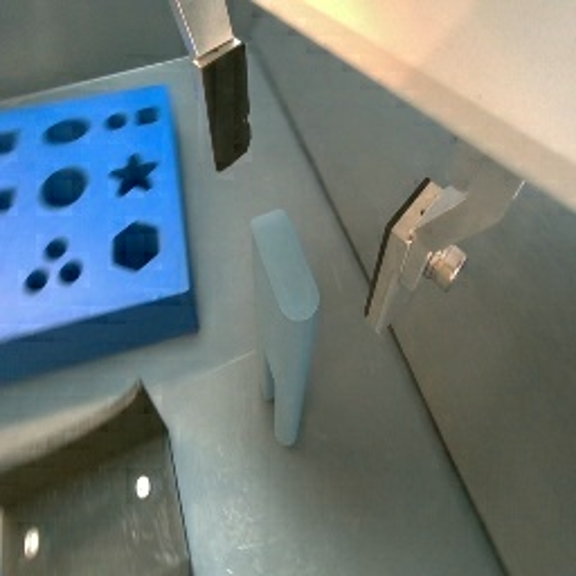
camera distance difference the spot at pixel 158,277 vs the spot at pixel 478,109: 22.3 centimetres
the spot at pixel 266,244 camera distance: 17.8 centimetres
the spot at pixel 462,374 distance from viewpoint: 27.6 centimetres
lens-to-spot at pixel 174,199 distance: 32.9 centimetres
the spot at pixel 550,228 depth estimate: 24.7 centimetres
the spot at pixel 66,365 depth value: 30.5 centimetres
